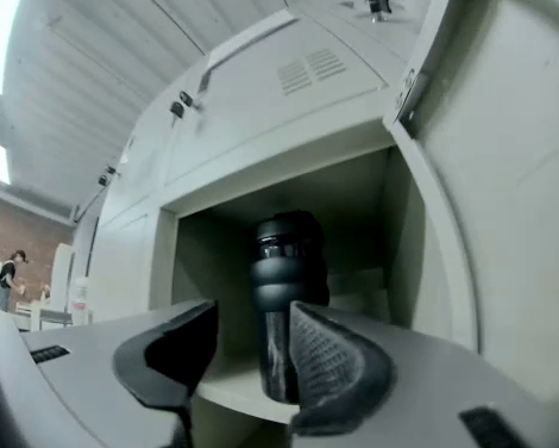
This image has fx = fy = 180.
camera proximity pixel <156, 166> vs the shelf at pixel <226, 377>:
shelf at pixel <226, 377>
nearest to cam (pixel <143, 248>|pixel <139, 93>):
pixel <143, 248>
camera range to the black bottle at pixel <286, 287> (cm):
18.1
pixel <208, 157> depth from viewpoint (cm):
18.3
distance from the shelf at pixel <226, 377> to the black bottle at pixel <286, 287> (cm):
15.0
camera depth of pixel <209, 63> (cm):
31.3
